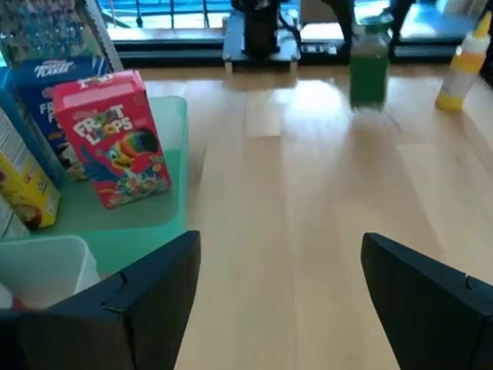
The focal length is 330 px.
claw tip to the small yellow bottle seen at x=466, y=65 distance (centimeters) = 44.3
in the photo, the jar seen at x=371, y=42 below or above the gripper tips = above
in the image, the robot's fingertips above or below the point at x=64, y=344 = above
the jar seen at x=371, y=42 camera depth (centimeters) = 37.9
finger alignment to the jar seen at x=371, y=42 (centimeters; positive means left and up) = (-12.8, 8.3)
